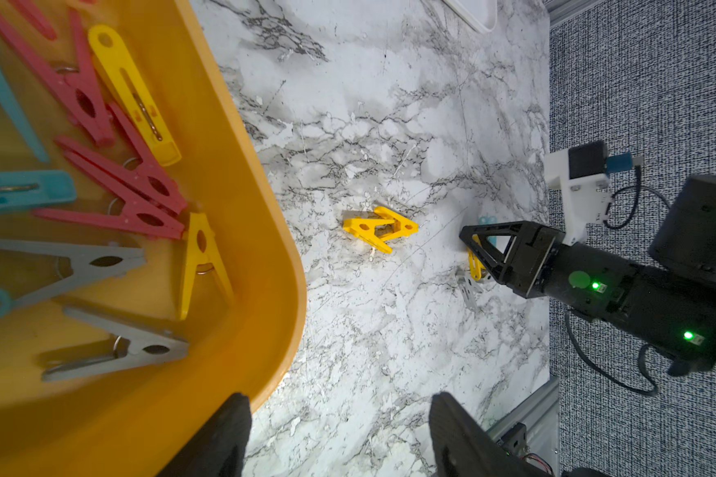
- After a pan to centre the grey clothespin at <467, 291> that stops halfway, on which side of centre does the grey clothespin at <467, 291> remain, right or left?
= right
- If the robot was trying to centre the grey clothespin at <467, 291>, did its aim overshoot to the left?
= yes
